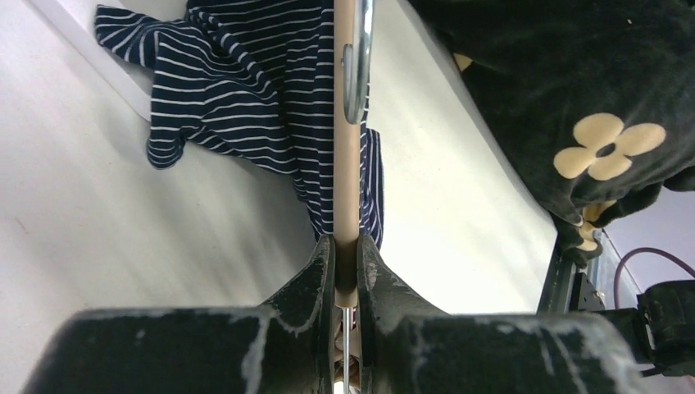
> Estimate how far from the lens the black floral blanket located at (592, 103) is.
approximately 16 inches
